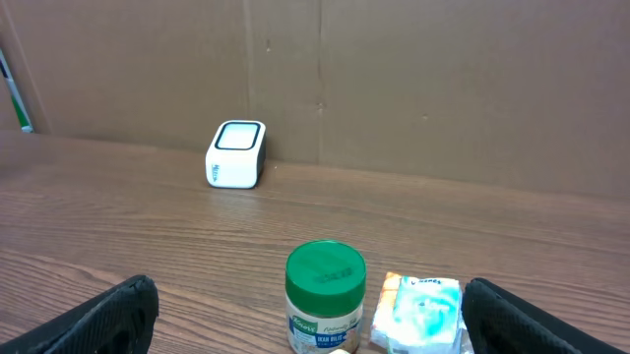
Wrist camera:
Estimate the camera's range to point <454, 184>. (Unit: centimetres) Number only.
57.7
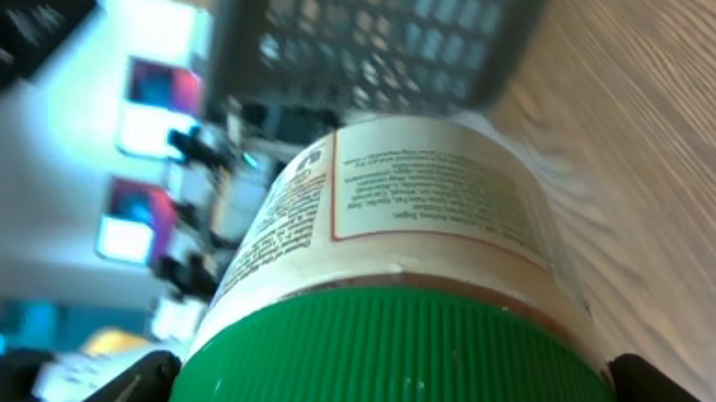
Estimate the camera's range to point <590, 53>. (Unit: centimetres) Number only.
46.6
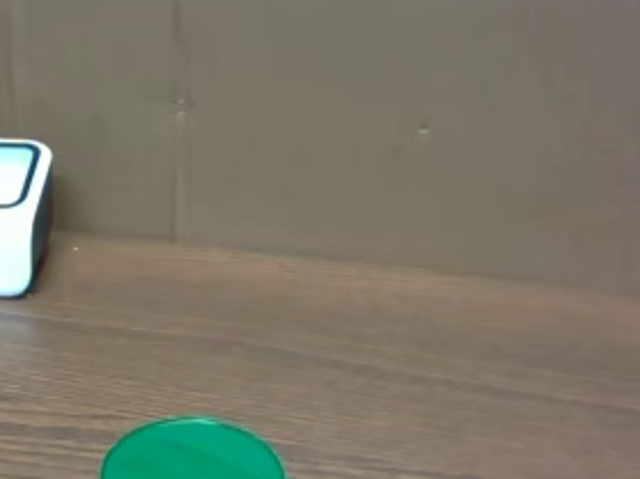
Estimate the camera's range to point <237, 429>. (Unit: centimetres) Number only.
27.5
